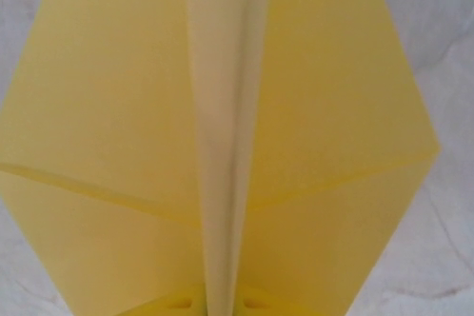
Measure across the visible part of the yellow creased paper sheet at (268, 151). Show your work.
Actual size ≈ 14.0 cm
Edge pixels: (20, 60), (407, 203)
Size in pixels = sqrt((407 - 20)^2 + (203 - 60)^2) = 413 px
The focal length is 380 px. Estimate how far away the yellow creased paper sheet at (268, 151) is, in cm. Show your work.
Distance from the camera = focal length * actual size / size in pixels = 380 * 14.0 / 413 = 12.9 cm
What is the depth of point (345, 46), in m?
0.114
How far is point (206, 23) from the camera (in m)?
0.114
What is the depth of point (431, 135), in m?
0.122
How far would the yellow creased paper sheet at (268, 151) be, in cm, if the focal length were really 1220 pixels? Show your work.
Distance from the camera = focal length * actual size / size in pixels = 1220 * 14.0 / 413 = 41.4 cm
